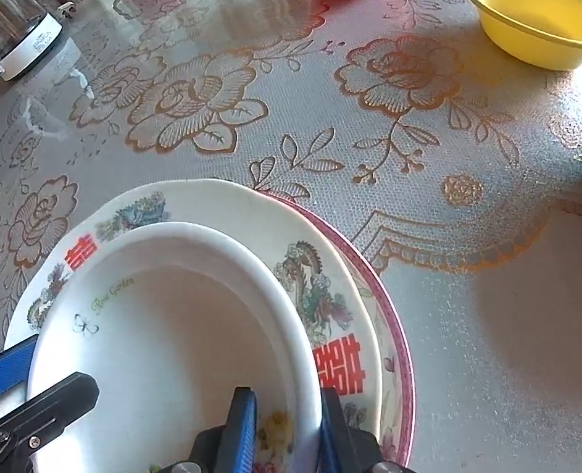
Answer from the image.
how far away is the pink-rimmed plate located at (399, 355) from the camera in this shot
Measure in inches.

About 5 in from the camera.

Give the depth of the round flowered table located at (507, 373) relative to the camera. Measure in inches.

5 in or so.

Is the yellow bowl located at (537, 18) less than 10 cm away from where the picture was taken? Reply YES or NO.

NO

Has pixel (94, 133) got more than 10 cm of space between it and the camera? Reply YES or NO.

YES

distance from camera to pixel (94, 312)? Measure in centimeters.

Close to 15 cm.

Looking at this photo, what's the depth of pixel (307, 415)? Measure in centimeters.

Close to 10 cm.

